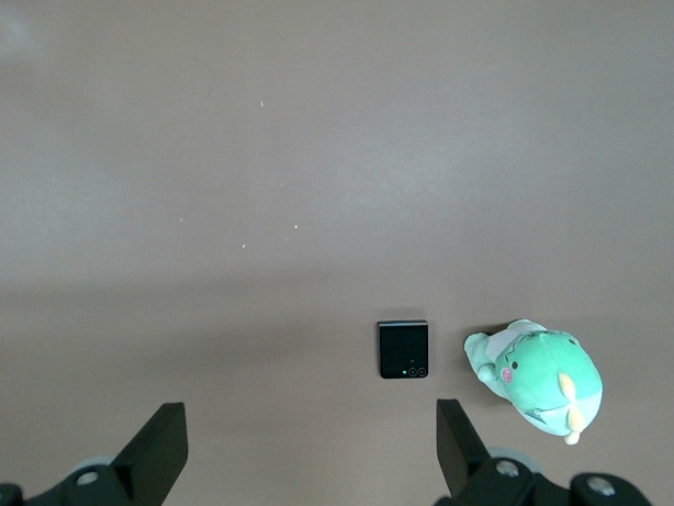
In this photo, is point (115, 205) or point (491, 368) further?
point (115, 205)

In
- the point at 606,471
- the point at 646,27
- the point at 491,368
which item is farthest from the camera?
the point at 606,471

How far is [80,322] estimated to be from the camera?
63.3 cm

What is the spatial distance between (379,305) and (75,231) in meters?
0.458

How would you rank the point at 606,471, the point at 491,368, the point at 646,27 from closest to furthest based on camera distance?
the point at 491,368, the point at 646,27, the point at 606,471

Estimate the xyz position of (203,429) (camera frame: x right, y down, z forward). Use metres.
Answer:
(-0.203, 0.269, 0.642)

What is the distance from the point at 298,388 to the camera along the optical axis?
63.2 cm

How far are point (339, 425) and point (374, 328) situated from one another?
0.516ft

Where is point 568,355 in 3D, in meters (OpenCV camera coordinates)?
(0.242, 0.107, 0.440)

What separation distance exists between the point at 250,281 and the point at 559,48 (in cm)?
53.6

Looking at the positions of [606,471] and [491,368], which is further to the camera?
[606,471]

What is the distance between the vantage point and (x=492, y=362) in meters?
0.522

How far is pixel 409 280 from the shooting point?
61.0 cm

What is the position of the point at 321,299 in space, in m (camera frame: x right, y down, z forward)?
(-0.023, 0.067, 0.618)

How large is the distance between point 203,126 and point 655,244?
2.164 feet

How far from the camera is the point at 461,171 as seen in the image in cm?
59.2

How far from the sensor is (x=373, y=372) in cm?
62.5

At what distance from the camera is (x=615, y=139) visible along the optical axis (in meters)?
0.580

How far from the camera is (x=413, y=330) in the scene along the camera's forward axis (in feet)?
1.997

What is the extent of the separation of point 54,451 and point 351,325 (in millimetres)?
503

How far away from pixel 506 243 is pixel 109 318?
0.592 metres

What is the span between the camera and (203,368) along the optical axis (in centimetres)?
63.4
